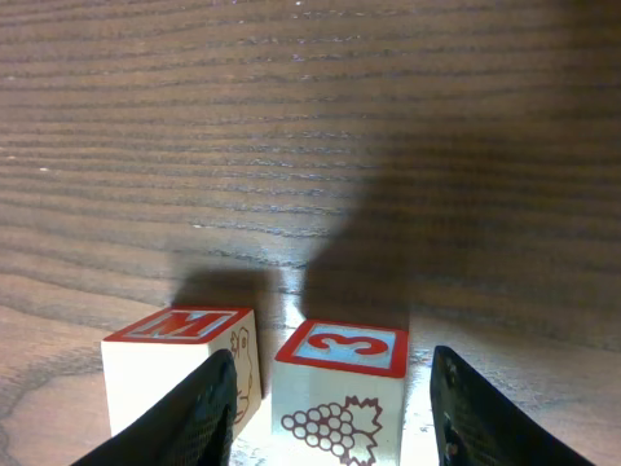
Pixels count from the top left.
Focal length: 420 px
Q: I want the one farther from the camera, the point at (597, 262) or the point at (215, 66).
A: the point at (215, 66)
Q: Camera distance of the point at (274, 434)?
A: 95 mm
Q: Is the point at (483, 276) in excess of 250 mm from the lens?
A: no
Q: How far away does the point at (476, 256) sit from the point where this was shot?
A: 107 mm
